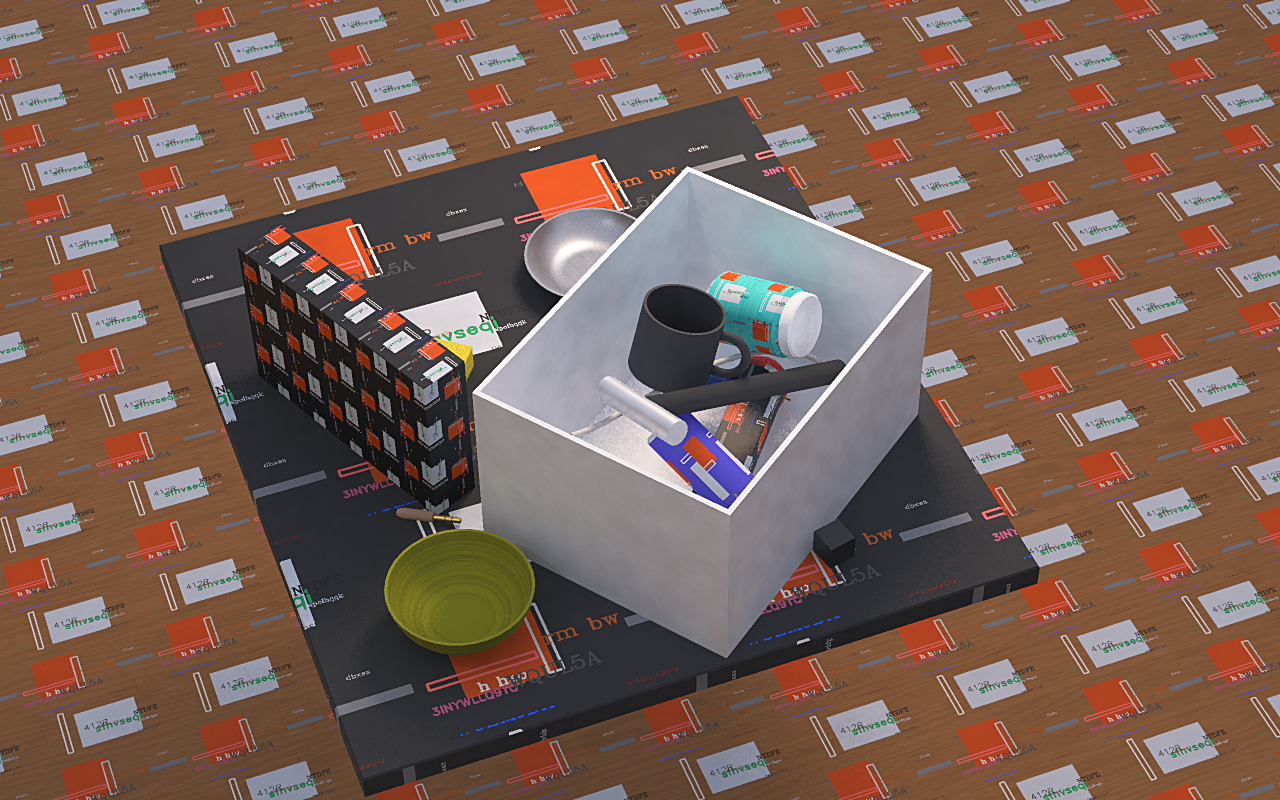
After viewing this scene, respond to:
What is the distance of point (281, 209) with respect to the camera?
173.23 inches

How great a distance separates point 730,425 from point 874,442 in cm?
16.0

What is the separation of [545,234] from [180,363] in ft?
4.206

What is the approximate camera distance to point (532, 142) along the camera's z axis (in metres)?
4.512

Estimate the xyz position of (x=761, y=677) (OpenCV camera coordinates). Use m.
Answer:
(0.173, 0.394, 3.711)

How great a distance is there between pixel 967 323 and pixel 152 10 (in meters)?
1.640

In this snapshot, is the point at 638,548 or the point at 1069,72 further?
the point at 1069,72

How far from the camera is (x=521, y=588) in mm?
2667

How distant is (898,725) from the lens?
3651 mm

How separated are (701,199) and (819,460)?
1.174ft

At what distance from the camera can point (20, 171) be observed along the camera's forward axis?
4473 mm

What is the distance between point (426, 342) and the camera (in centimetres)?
267.6

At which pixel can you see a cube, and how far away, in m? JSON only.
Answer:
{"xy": [834, 543], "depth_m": 2.701}

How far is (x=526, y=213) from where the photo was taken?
3.099 meters

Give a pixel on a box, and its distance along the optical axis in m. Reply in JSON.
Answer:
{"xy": [359, 368], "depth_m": 2.715}

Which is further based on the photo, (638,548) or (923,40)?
(923,40)

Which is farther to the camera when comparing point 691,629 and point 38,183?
point 38,183

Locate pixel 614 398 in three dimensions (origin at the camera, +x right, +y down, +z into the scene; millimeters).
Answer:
(-25, -1, 2600)

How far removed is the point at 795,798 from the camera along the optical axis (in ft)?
11.707
